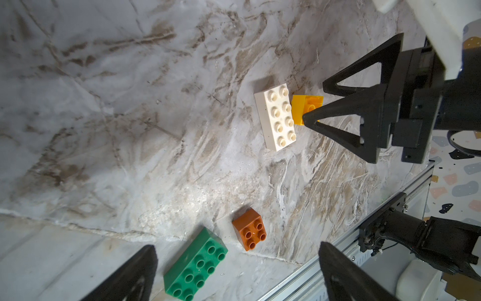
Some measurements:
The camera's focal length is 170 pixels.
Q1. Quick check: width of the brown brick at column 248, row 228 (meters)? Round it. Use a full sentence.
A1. The width of the brown brick at column 248, row 228 is 0.03 meters.

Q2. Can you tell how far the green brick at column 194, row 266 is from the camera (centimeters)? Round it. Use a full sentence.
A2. From the lens, the green brick at column 194, row 266 is about 17 centimeters away.

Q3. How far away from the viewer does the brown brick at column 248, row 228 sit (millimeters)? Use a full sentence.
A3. From where the picture was taken, the brown brick at column 248, row 228 is about 198 millimeters away.

